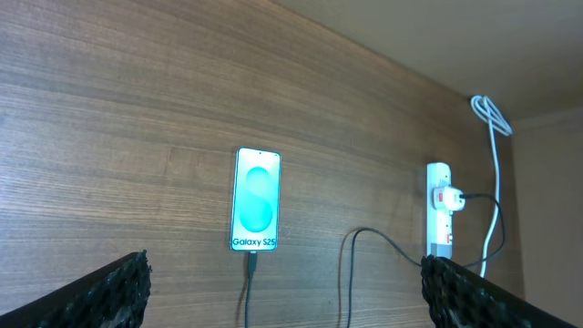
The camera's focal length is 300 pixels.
Prompt: How far apart sideways are the gripper tips and the phone at (258, 164), and in what direction?
Response: 2.0 inches to the left

Prompt: Tell me how much farther the gripper must advance to line up with the phone at (258, 164).
Response: 12.7 inches

